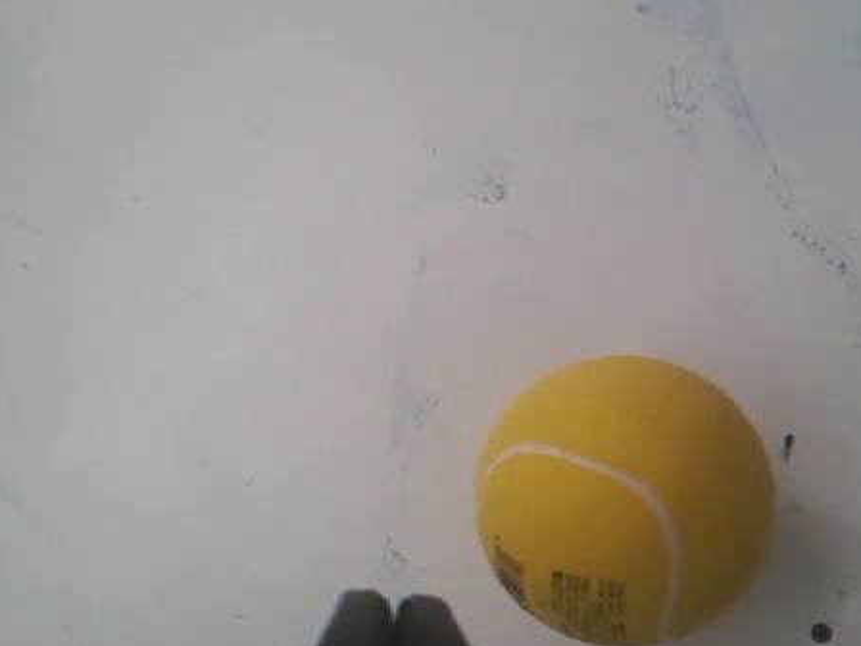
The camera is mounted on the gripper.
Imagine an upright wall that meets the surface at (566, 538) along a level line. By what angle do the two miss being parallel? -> 70°.
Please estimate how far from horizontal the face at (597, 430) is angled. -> 29°.
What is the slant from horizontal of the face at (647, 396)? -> 44°.
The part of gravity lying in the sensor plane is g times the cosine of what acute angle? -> 73°.
